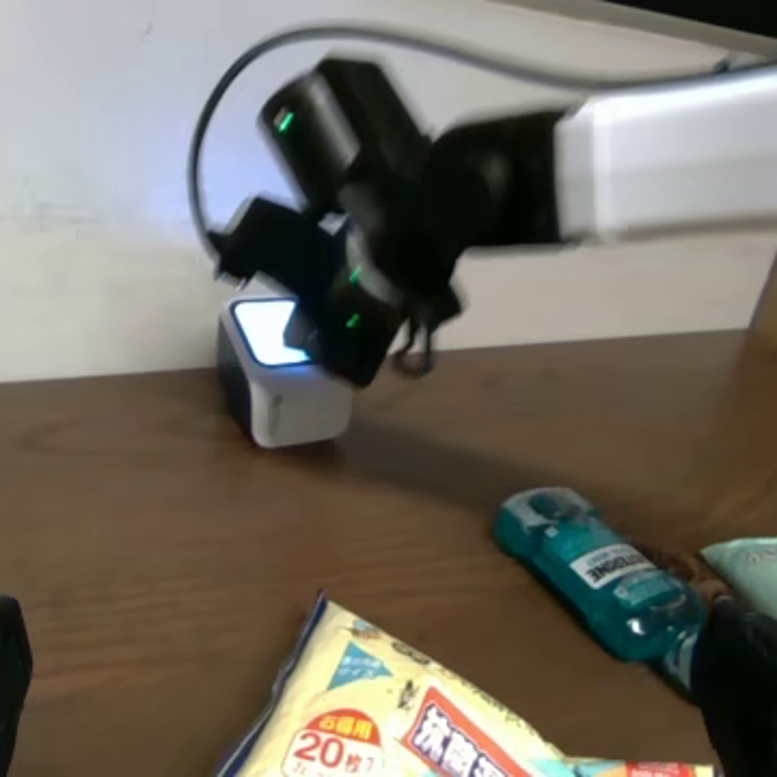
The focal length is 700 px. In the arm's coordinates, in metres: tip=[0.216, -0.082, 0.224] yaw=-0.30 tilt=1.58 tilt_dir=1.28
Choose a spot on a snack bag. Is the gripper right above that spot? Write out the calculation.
Snack bag: pixel (374, 713)
Spot straight below the gripper: below the image
Offset right in the image ~ 0.033 m
Offset up in the image ~ 0.135 m
Image right, in the arm's axes = (cos(yaw), sin(yaw)) = (cos(-0.30), sin(-0.30)) = (0.955, -0.296)
Image up, in the arm's axes = (-sin(yaw), cos(yaw)) = (0.296, 0.955)
Move = offset right * image right + offset up * image up = 0.033 * (0.955, -0.296) + 0.135 * (0.296, 0.955) = (0.071, 0.119) m
New position = tip + move = (0.216, -0.082) + (0.071, 0.119) = (0.287, 0.037) m
Distance to move = sqrt(0.071**2 + 0.119**2) = 0.139 m
Lined up (within 0.02 m)? 0.139 >= 0.02, so no
